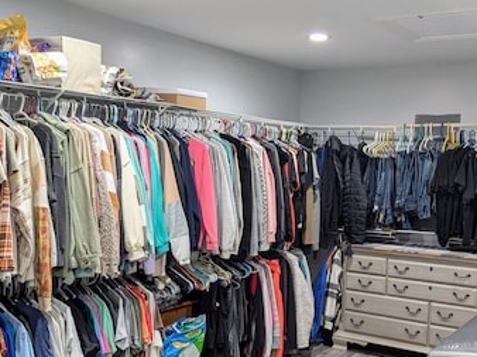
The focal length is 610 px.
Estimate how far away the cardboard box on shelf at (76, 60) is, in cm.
311.6
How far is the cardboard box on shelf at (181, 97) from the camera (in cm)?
380.7
